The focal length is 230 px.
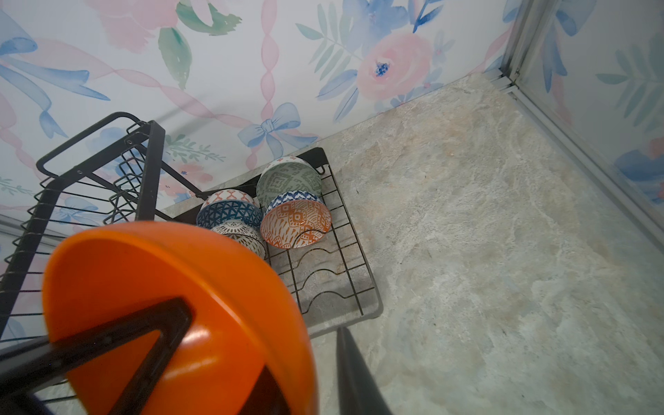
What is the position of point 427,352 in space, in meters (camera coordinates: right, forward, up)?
(0.151, 0.309, -0.181)

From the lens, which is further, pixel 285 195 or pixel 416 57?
pixel 416 57

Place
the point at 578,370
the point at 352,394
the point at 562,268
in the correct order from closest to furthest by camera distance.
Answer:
the point at 352,394 → the point at 578,370 → the point at 562,268

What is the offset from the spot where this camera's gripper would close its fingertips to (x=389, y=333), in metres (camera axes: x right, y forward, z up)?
(0.108, 0.238, -0.118)

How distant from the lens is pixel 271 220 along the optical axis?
39.0 cm

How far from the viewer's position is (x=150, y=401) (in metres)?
0.13

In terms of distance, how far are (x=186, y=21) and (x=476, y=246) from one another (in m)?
0.53

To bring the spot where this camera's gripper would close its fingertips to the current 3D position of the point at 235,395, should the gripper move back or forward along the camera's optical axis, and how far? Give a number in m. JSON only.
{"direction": "forward", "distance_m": 0.037}

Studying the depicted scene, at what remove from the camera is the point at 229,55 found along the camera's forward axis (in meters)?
0.39

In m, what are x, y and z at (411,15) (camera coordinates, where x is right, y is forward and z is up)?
(0.164, 0.388, 0.302)

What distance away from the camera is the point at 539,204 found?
13.33 inches

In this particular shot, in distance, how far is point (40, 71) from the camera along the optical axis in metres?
0.36

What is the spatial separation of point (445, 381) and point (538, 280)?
17.2 centimetres

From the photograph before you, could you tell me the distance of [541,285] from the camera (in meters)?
0.30

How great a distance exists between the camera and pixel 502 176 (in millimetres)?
372

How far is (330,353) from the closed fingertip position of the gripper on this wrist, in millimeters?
296

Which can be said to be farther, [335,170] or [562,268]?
[335,170]

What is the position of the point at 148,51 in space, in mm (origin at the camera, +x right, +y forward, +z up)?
(-258, 364, 231)

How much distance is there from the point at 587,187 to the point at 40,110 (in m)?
0.87

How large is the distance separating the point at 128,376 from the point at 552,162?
54.0 cm

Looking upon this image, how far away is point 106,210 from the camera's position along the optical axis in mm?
623

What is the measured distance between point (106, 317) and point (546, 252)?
0.46 meters

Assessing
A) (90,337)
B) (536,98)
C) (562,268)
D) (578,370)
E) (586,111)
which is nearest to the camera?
(90,337)

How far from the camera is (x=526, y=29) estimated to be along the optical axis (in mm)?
412

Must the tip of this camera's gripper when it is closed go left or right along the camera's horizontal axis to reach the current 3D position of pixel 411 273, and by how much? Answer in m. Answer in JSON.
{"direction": "right", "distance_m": 0.151}

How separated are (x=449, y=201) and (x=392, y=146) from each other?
0.496ft

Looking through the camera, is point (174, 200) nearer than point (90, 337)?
No
